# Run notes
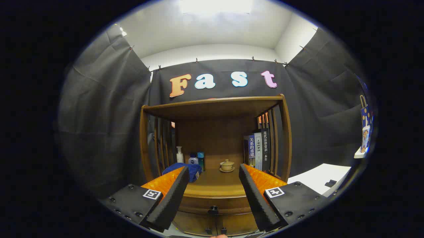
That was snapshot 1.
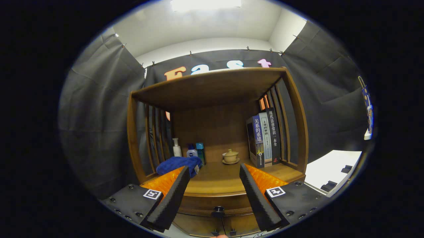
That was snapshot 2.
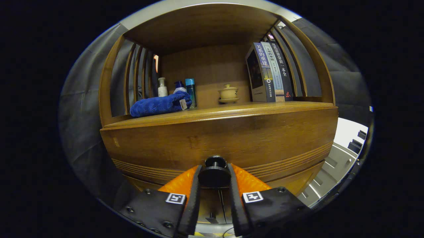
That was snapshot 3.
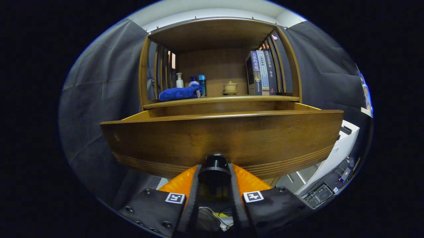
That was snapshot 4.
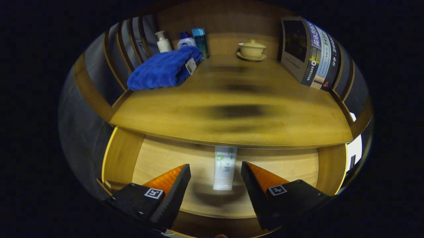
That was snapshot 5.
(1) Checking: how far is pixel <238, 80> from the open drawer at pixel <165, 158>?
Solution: ~25.6 cm
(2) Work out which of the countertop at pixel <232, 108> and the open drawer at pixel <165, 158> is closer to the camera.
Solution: the countertop
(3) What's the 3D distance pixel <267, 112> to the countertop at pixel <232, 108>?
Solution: ~5.5 cm
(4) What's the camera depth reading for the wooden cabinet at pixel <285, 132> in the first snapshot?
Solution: ~34.0 cm
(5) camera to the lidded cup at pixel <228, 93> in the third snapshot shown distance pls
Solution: ~41.2 cm
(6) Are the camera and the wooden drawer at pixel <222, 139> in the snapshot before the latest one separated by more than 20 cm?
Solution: no
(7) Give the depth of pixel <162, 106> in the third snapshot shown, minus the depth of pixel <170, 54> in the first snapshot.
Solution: -158.6 cm
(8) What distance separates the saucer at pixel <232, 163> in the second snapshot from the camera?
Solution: ~49.6 cm
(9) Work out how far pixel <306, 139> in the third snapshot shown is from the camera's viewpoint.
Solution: ~13.9 cm
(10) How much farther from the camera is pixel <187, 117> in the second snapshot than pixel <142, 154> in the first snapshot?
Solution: 29.3 cm
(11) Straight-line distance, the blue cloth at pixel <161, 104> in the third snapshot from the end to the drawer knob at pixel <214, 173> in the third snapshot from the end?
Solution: ~24.2 cm
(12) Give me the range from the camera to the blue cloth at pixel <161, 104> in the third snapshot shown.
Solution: ~26.1 cm
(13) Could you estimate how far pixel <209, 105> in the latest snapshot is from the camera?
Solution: ~16.9 cm
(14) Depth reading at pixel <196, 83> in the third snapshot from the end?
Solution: ~48.9 cm
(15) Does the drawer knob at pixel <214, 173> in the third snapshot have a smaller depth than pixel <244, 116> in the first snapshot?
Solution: yes
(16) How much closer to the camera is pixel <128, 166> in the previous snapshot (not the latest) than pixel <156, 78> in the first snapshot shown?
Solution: 135.1 cm
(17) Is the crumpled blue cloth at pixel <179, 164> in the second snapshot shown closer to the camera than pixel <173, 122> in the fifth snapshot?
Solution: no
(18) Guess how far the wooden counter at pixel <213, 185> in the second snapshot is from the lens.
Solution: ~28.8 cm
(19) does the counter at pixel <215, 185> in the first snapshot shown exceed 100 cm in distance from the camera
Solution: no
